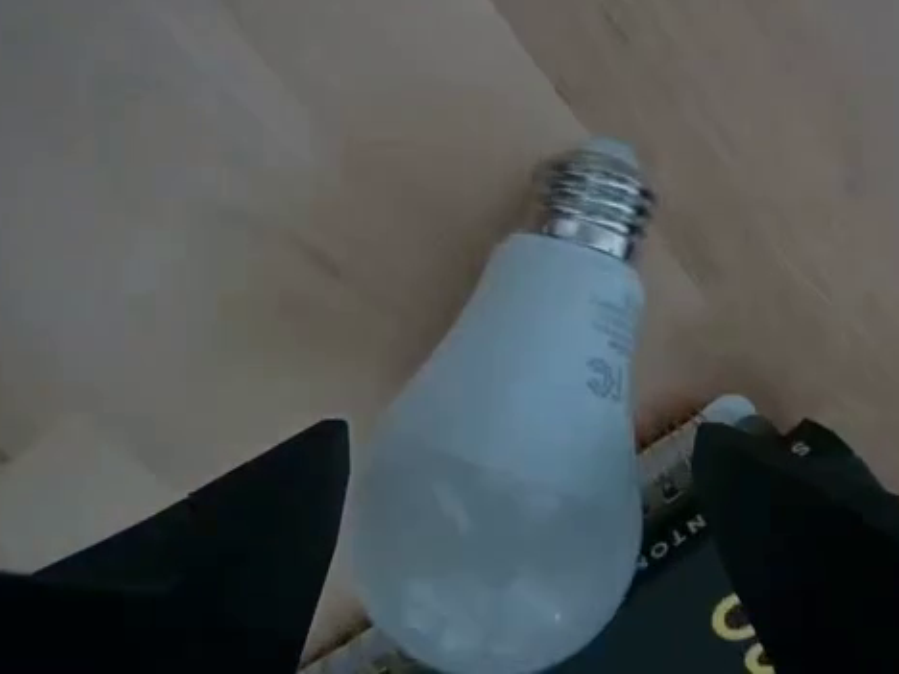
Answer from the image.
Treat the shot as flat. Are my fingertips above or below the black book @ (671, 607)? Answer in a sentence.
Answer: In the shot, the fingertips are above the black book @ (671, 607).
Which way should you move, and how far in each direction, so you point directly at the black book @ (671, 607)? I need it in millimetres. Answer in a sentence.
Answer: Relative to where the gripper currently aims, the black book @ (671, 607) lies 36mm right and 52mm down.
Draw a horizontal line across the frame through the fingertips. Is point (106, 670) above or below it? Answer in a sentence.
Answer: Point (106, 670) appears below the fingertips in the frame.
